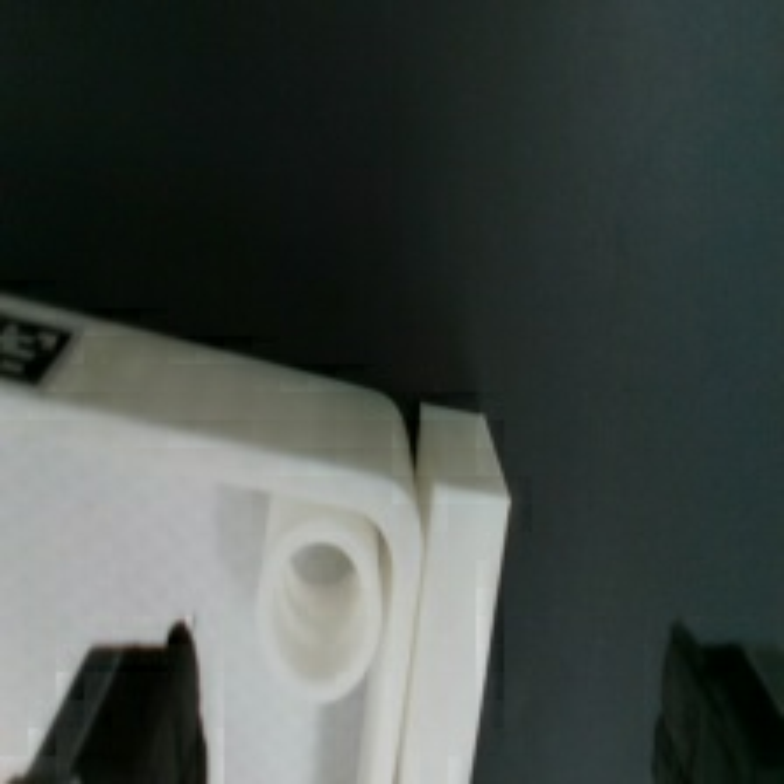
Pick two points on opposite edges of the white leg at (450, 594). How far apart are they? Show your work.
Actual size: about 2.0 cm
Edge pixels: (422, 593), (495, 598)
Size in the image = sqrt((495 - 422)^2 + (598 - 593)^2) = 73 px
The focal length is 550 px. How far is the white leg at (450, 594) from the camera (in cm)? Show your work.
Distance from the camera = focal length * actual size / size in the image = 550 * 2.0 / 73 = 15.1 cm
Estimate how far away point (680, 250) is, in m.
0.17
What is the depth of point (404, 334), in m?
0.16
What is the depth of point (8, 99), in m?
0.14
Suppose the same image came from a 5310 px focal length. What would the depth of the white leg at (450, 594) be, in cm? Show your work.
Distance from the camera = focal length * actual size / size in the image = 5310 * 2.0 / 73 = 145.5 cm
